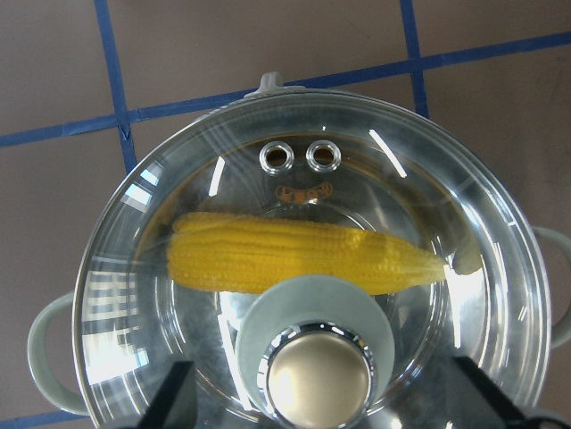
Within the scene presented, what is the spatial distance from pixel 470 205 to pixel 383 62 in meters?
0.16

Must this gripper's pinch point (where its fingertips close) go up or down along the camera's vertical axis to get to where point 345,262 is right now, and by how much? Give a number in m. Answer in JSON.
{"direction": "up", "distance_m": 0.029}

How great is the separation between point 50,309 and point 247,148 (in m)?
0.14

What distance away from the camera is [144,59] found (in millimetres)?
331

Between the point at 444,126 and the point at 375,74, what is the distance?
70mm

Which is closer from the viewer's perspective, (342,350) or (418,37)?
(342,350)

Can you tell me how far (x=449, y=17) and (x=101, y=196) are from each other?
317 millimetres

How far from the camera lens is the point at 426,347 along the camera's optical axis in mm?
292

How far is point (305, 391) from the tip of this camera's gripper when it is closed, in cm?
1.2

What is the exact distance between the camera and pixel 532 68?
33.1 cm

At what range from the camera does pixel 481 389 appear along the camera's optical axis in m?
0.12

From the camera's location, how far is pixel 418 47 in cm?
33.0

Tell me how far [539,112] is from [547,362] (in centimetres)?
21.4

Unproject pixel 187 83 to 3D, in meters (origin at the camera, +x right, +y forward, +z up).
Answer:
(-0.083, 0.332, 0.103)

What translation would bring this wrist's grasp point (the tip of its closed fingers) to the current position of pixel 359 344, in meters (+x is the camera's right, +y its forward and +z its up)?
(0.014, -0.008, 0.011)

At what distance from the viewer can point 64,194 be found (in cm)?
34.0

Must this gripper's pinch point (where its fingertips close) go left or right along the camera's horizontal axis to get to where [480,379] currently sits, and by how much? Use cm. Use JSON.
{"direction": "right", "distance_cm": 4.7}

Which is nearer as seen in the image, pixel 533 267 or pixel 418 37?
pixel 533 267

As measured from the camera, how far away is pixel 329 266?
0.25 m

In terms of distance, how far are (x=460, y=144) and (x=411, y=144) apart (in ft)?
0.08

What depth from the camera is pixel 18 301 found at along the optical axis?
34.7 centimetres

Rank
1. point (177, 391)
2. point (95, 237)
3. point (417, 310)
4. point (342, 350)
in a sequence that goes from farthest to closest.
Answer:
1. point (417, 310)
2. point (95, 237)
3. point (342, 350)
4. point (177, 391)

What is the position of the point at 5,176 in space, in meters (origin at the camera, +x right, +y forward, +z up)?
(-0.235, 0.339, 0.029)

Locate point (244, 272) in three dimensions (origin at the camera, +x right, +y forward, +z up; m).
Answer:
(-0.028, 0.249, -0.036)

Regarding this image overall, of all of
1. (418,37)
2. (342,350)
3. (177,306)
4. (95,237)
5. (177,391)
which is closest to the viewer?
(177,391)

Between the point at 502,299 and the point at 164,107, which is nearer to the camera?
the point at 502,299

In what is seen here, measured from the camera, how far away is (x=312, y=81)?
13.08 inches
